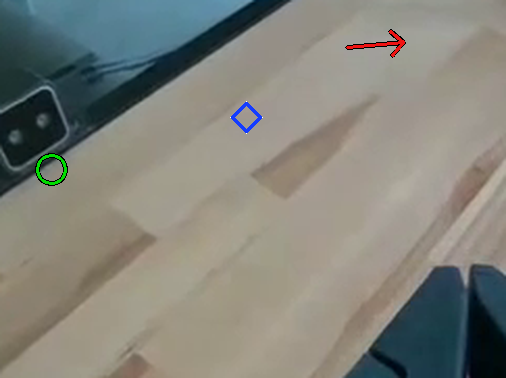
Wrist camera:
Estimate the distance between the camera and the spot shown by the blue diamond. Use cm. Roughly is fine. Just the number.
48

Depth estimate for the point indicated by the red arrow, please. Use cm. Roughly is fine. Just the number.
53

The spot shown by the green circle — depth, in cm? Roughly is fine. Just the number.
46

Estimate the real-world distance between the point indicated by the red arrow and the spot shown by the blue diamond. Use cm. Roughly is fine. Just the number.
15

